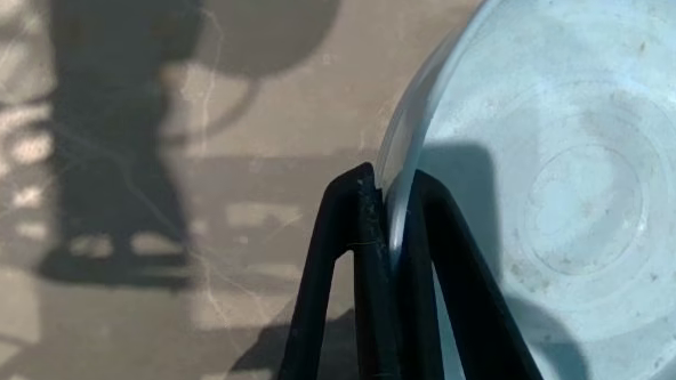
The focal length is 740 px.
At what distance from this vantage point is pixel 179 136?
0.59 metres

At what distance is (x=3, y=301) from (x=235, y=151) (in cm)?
22.3

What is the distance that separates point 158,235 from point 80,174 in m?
0.08

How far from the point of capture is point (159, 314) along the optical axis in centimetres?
63.4

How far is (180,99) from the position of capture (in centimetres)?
58.2

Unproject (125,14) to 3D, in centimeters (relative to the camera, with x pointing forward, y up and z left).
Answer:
(54.8, 12.9, 15.7)

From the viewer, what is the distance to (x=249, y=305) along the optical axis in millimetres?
659

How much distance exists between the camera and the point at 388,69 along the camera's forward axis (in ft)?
2.07

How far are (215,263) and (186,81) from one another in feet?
0.52

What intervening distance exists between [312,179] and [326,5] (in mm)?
146

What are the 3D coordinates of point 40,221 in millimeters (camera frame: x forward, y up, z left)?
(576, -25, 234)

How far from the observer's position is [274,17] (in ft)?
1.92

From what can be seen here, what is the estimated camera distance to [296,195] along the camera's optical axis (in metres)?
0.64

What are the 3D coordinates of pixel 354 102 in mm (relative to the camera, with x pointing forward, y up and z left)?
(631, 73, -14)

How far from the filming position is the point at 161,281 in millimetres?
625

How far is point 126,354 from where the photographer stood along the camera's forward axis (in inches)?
25.00
